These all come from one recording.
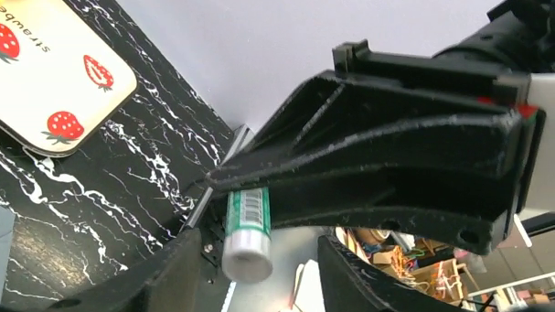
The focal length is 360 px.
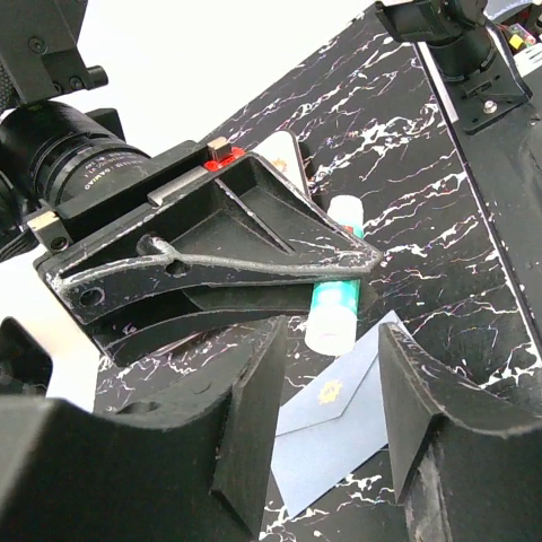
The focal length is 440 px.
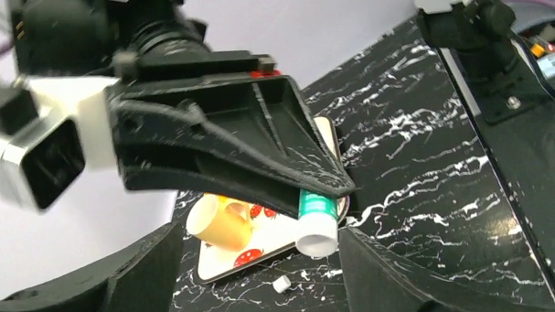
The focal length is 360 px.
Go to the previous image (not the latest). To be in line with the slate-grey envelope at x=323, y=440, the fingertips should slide 1.2 cm left.
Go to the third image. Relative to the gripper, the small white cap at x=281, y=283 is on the right.
